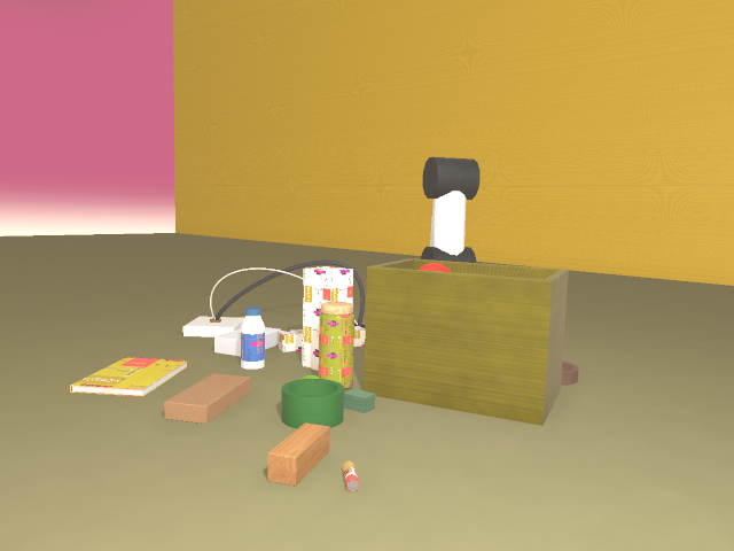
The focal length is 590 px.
the box seen at (x=207, y=398) distance from viewpoint (cm): 89.2
3D dist the box seen at (x=207, y=398) to the block seen at (x=298, y=454) (cm): 26.2
point (x=54, y=507) to the battery seen at (x=350, y=476) straight line (cm): 31.3
